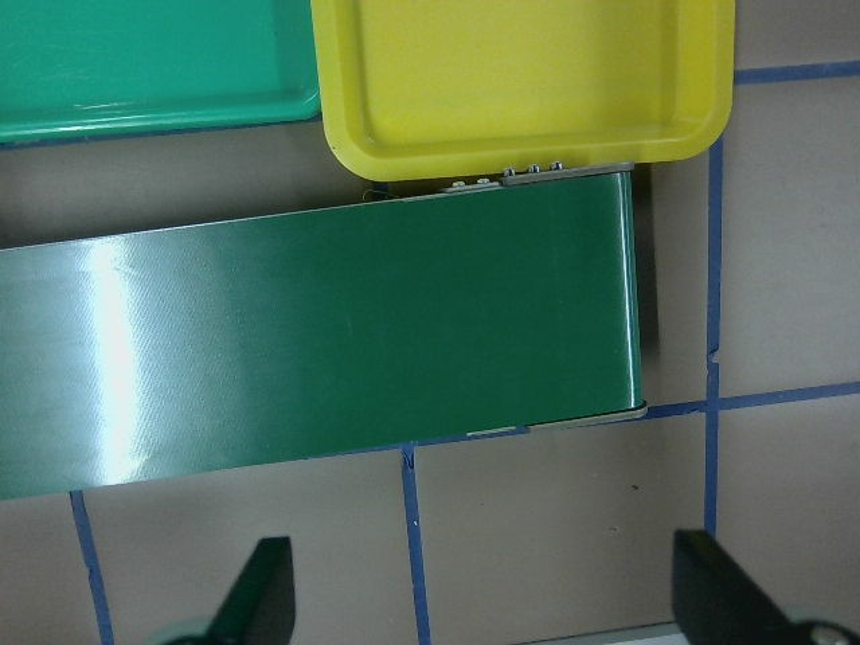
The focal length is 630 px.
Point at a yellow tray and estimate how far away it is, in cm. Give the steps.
Position in the image: (440, 88)
Edge pixels: (321, 90), (731, 90)
Size in pixels = 731 - 321 = 410 px
Physical size ≈ 26.5 cm
Depth = focal length × physical size / size in pixels = 630 × 26.5 / 410 = 40.7 cm
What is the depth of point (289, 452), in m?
0.392
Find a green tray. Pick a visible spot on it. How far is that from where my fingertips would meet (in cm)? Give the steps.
Where the fingertips would meet: pixel (478, 547), depth ≈ 16.0 cm
Green tray: pixel (317, 332), depth ≈ 37.9 cm
Forward = object depth - fingertip depth = 37.9 - 16.0 = 21.9 cm
Right of the fingertips ≈ -8.1 cm
Down from the fingertips ≈ -5.2 cm
Distance = √(forward² + right² + down²) = √(21.9² + (-8.1)² + (-5.2)²) = 23.9 cm
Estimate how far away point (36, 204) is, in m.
0.415
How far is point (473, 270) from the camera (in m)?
0.378
